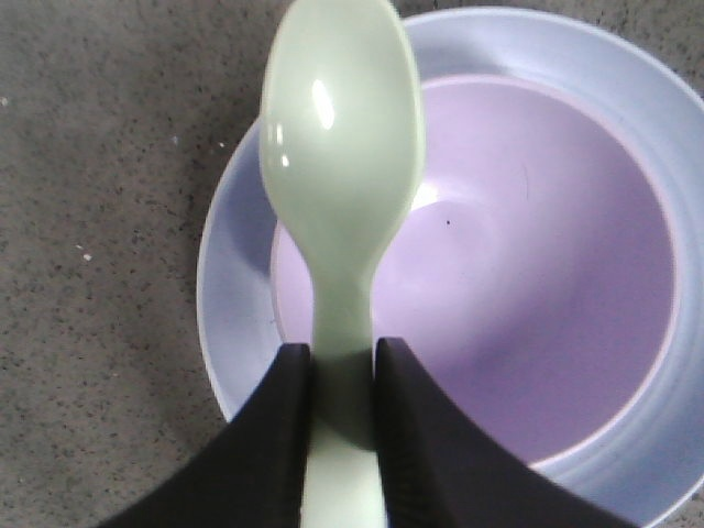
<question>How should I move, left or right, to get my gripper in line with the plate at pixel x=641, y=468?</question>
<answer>right</answer>
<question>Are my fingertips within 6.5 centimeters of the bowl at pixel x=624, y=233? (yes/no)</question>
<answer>no</answer>
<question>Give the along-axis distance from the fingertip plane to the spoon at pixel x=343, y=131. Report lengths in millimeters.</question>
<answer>11 millimeters</answer>
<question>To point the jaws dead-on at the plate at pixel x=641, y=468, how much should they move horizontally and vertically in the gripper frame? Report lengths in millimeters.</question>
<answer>right by 123 millimeters, down by 97 millimeters</answer>
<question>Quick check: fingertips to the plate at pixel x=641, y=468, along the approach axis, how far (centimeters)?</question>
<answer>7.2 centimeters</answer>
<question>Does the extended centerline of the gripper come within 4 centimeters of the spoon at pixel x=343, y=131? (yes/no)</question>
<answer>no</answer>
